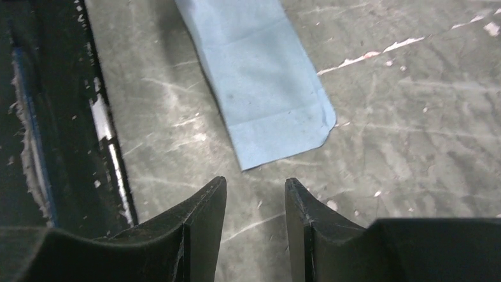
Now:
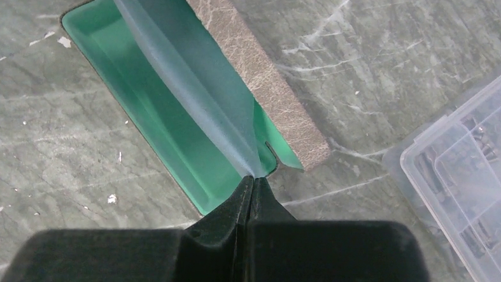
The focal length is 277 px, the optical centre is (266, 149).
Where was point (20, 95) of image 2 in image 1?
[428, 79]
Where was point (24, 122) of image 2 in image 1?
[425, 109]
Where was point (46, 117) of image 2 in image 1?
[448, 108]
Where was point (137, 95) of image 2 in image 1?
out of view
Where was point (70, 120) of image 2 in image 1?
[475, 118]
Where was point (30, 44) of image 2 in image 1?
[453, 27]
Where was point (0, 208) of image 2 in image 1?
[378, 193]
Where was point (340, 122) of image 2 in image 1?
out of view
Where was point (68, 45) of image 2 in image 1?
[494, 33]
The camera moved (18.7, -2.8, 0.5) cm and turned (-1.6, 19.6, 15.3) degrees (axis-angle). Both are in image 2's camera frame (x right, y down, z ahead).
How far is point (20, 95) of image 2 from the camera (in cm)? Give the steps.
Same point in image 1: (428, 79)
Lens distortion: small
Corrected for the turn = (428, 79) rotated by (1.6, -19.6, -15.3) degrees = (299, 55)
Parallax in x = 299 − 20 = 279 px
Pixels from centre = 299 − 266 = 33 px
Depth = (focal length × move right − pixels from centre × move ahead) / parallax = (277 × 18.7 − 33 × 0.5) / 279 = (5179.9 − 16.5) / 279 = 5163.4 / 279 = 18.5 cm
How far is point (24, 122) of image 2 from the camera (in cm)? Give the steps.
Same point in image 1: (425, 109)
Lens distortion: small
Corrected for the turn = (425, 109) rotated by (1.6, -19.6, -15.3) degrees = (303, 82)
Parallax in x = 303 − 24 = 279 px
Pixels from centre = 303 − 266 = 37 px
Depth = (focal length × move right − pixels from centre × move ahead) / parallax = (277 × 18.7 − 37 × 0.5) / 279 = (5179.9 − 18.5) / 279 = 5161.4 / 279 = 18.5 cm
